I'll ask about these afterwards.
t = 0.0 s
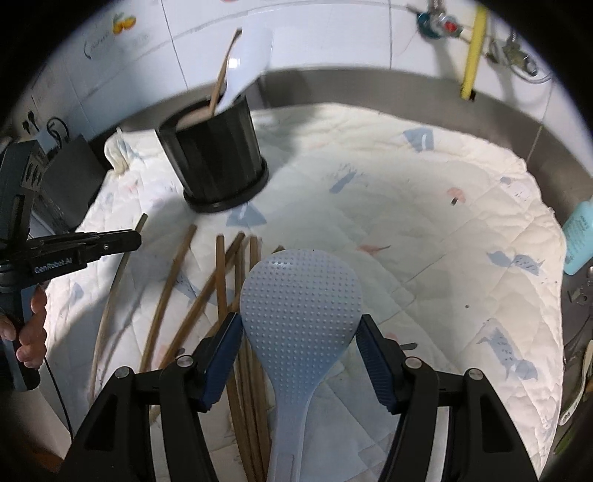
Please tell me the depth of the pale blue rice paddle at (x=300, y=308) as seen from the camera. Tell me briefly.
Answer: That's 10.5cm.
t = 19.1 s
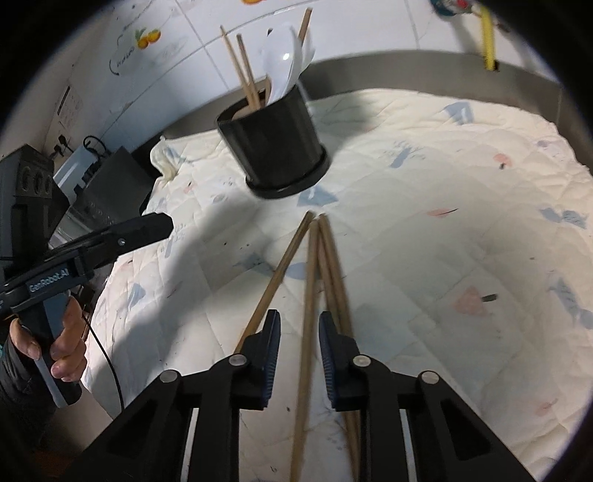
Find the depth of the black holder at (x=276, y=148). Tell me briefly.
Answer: 21.2cm.
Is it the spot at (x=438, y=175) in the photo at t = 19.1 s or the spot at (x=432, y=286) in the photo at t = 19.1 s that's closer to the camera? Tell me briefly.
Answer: Going with the spot at (x=432, y=286) in the photo at t = 19.1 s.
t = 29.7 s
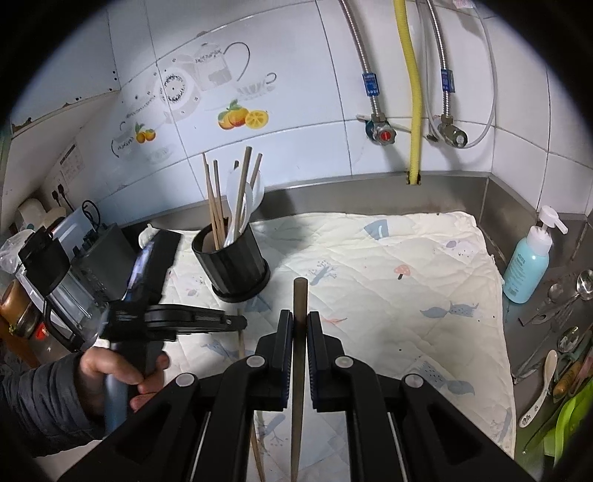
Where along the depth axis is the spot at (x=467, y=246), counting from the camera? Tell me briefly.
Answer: Around 32.4cm.
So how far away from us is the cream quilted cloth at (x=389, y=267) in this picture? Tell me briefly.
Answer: It's about 35.6cm away.
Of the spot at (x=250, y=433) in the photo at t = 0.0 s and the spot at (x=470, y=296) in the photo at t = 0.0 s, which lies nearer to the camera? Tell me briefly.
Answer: I'd say the spot at (x=250, y=433) in the photo at t = 0.0 s.
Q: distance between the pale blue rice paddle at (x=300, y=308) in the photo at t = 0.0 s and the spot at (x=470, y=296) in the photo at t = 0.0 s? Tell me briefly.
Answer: approx 15.6cm
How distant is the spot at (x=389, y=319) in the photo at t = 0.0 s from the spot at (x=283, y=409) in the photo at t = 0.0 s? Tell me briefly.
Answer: 10.1cm or so.
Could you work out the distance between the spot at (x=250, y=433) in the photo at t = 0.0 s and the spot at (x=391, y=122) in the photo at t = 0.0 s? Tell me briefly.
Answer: About 37.4cm, straight-line.
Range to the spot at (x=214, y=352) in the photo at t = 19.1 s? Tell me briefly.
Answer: Roughly 18.1cm.
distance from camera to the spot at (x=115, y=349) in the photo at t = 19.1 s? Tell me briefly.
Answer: 22.9cm.
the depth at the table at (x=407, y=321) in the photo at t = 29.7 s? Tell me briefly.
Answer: It's about 27.6cm away.
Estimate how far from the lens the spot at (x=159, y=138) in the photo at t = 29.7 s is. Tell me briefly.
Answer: It's about 38.7cm away.
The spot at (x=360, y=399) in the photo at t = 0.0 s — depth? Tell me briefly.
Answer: Roughly 12.8cm.
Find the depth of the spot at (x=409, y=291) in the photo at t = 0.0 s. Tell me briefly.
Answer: The camera is 16.7cm from the spot at (x=409, y=291) in the photo at t = 0.0 s.
